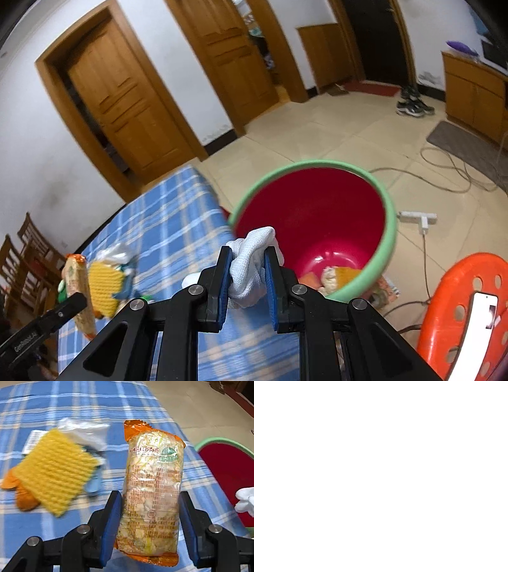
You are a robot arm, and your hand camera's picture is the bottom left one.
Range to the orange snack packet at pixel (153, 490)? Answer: Around 110 millimetres.
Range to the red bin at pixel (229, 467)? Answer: Around 450 millimetres.
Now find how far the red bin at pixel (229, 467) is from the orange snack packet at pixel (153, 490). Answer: Around 400 millimetres, point to point.
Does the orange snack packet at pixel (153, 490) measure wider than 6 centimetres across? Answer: no
